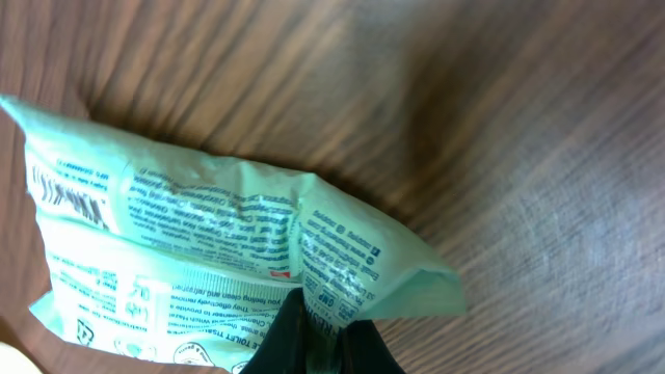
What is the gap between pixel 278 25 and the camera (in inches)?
3.35

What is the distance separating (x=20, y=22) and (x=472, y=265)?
0.505ft

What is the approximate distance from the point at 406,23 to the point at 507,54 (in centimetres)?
2.4

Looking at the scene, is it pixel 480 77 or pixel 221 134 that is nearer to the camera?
pixel 480 77

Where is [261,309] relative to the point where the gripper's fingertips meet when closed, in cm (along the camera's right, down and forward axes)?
(-2.0, 0.1, 0.4)

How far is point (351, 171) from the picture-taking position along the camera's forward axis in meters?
0.094

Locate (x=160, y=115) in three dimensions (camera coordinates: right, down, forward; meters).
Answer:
(-0.052, -0.021, 0.102)

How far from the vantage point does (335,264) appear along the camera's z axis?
0.077 m

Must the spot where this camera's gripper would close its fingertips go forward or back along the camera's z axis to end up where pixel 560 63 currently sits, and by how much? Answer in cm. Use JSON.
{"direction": "back", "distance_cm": 2.1}

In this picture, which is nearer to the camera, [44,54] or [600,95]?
[600,95]

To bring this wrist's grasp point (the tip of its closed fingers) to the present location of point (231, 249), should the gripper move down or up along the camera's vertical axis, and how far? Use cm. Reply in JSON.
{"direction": "up", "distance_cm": 1.7}

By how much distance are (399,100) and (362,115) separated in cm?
1.0

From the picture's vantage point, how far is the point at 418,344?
0.109 metres

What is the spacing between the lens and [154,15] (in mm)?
92

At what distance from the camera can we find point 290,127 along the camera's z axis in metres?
0.094

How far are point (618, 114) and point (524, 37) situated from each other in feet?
0.089

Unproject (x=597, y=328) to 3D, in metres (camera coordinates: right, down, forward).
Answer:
(0.074, 0.040, 0.092)

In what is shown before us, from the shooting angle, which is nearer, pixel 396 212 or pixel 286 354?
pixel 286 354

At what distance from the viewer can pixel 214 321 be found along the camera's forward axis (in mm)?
102

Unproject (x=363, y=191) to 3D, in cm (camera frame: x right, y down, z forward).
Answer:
(0.9, 0.2, 9.5)

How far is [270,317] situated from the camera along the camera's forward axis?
9.8cm

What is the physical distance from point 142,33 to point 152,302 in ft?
0.257

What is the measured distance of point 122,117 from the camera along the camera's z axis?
106 mm

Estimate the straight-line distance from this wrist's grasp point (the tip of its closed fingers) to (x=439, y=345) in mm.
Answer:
40

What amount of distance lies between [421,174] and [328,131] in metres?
0.027
